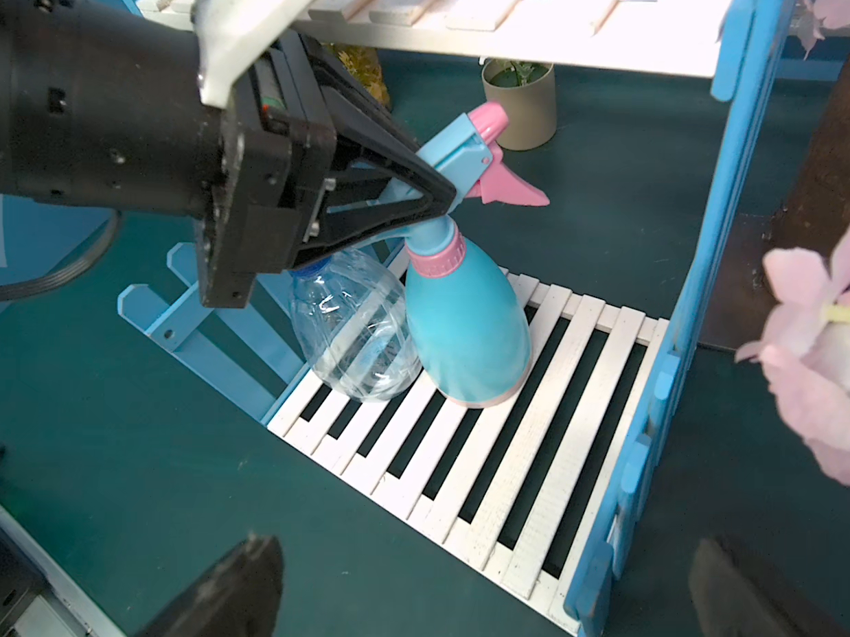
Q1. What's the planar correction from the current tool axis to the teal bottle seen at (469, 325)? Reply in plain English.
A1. In the tool frame, pointing the fingers straight at the teal bottle seen at (469, 325) calls for a shift of 0.2 inches left and 2.1 inches down.

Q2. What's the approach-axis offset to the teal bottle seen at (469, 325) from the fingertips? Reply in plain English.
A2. Moving straight along its axis, the tool tip reaches the level of the teal bottle seen at (469, 325) after 8.3 inches.

